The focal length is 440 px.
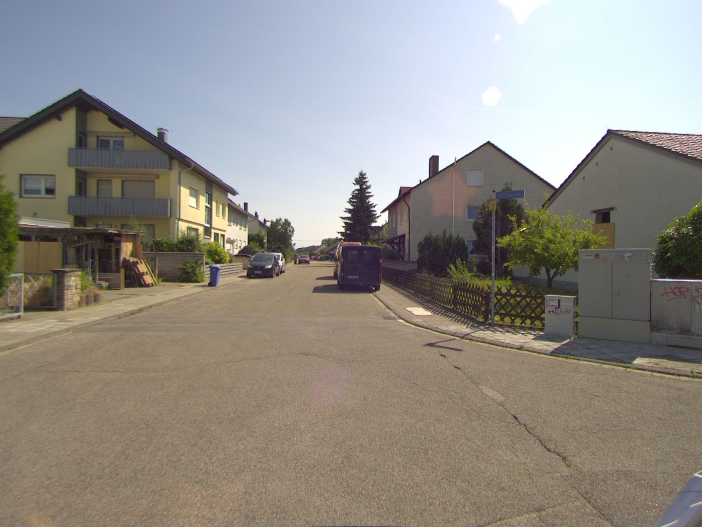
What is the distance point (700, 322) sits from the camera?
6.95 metres

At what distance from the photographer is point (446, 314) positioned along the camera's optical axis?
10.9 m

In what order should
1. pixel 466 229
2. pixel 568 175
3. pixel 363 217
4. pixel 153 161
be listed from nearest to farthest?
pixel 568 175 → pixel 153 161 → pixel 466 229 → pixel 363 217

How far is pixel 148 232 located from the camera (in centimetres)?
2849

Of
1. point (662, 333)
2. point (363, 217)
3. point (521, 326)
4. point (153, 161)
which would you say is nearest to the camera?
point (662, 333)

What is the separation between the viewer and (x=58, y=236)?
17.0 m

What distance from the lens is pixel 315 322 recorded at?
9645mm

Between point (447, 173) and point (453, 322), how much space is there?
84.6 feet

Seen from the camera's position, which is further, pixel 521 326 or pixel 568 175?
pixel 568 175

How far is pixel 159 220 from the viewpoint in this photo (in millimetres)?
28416

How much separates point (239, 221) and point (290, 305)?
45.9 metres

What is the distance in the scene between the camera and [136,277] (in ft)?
62.4

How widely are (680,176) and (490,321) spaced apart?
8.83 meters

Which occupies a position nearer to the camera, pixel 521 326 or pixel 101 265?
pixel 521 326

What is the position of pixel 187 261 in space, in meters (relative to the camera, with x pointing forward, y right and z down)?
(23.07, -8.59, -0.09)

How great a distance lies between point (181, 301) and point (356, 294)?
6.19 metres

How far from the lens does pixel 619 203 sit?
1573cm

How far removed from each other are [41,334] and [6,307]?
3.98 metres

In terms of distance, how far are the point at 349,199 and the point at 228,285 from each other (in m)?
45.7

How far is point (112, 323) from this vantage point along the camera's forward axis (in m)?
9.45

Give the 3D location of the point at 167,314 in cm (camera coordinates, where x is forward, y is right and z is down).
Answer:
(1094, -456, 121)

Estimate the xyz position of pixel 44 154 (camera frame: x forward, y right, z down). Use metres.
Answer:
(26.74, -18.64, -6.37)

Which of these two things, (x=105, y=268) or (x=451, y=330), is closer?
(x=451, y=330)
